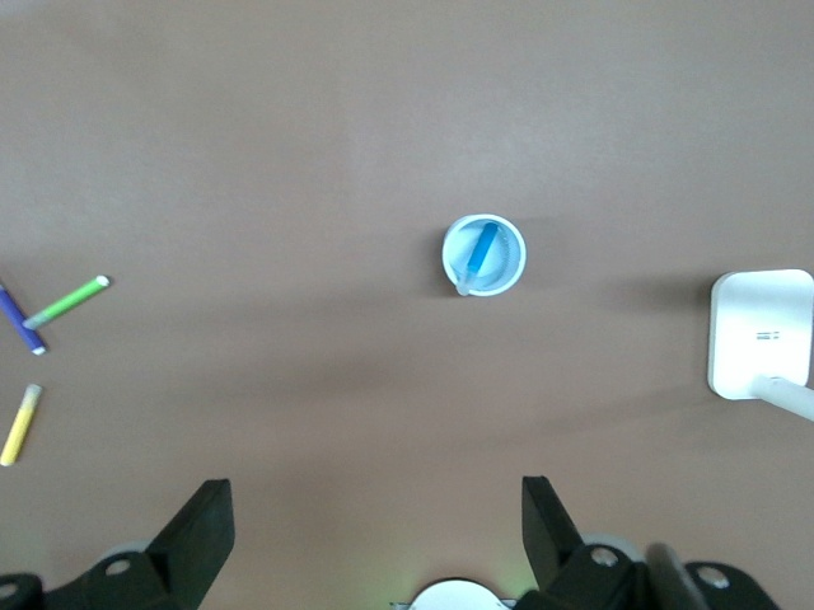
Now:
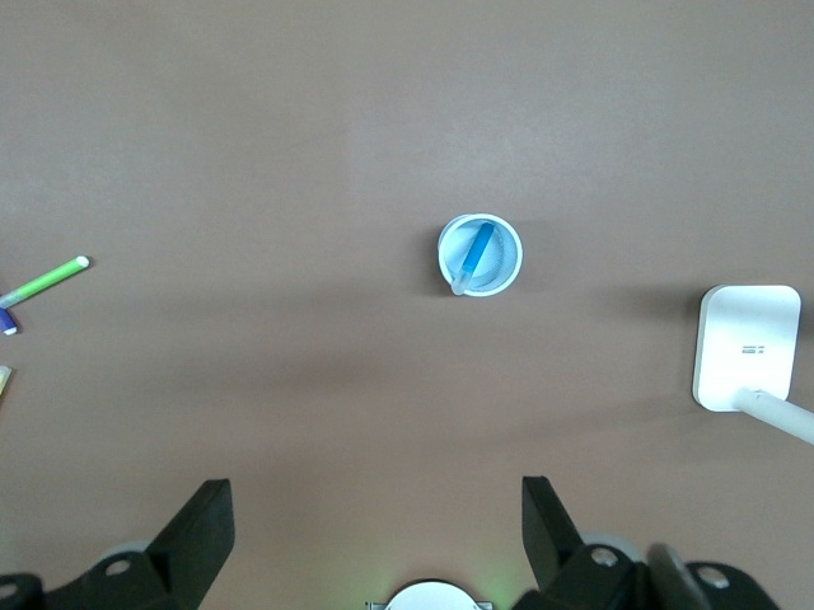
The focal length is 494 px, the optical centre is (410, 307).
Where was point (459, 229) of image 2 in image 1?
[463, 230]
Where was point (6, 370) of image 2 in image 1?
[37, 388]
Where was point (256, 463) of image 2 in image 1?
[276, 469]
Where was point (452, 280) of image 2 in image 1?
[457, 280]
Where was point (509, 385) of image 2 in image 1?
[521, 382]
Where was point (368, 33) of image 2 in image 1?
[363, 44]
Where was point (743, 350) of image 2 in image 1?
[757, 336]
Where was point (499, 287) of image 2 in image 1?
[504, 286]
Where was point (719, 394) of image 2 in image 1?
[735, 382]
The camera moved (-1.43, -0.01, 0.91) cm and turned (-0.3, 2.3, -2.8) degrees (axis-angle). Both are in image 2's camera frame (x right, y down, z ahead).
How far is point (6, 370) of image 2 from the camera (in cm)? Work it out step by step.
In image 1: (37, 388)
Lens distortion: small
Without the rotation = (37, 388) rotated by (0.3, -2.3, 2.8) degrees = (2, 369)
Disparity in x = 2 - 6 = -4 px, too small to triangulate
Depth by eye: about 65.4 cm
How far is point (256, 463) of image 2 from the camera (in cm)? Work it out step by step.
In image 1: (276, 469)
Lens distortion: small
Without the rotation = (276, 469) rotated by (0.3, -2.3, 2.8) degrees = (247, 461)
Disparity in x = 247 - 256 = -9 px, too small to triangulate
Depth by eye: about 68.1 cm
